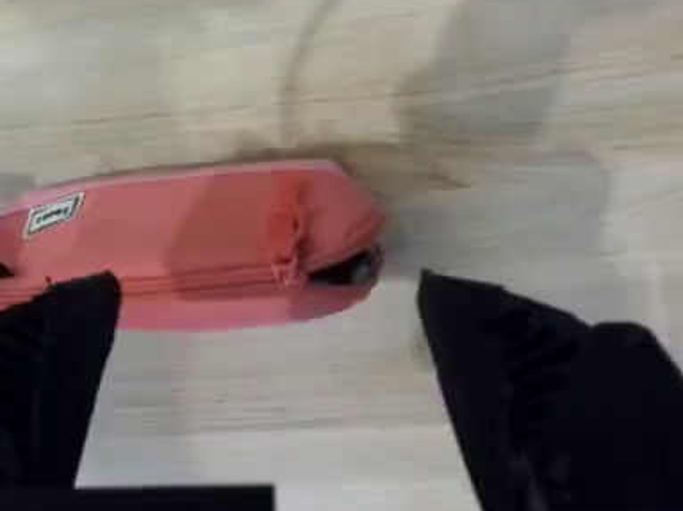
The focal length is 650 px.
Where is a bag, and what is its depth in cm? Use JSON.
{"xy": [234, 244], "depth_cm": 29.4}
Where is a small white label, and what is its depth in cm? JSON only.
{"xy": [52, 212], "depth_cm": 35.0}
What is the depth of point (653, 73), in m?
0.322
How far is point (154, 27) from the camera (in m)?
0.361
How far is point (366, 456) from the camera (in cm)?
39.5
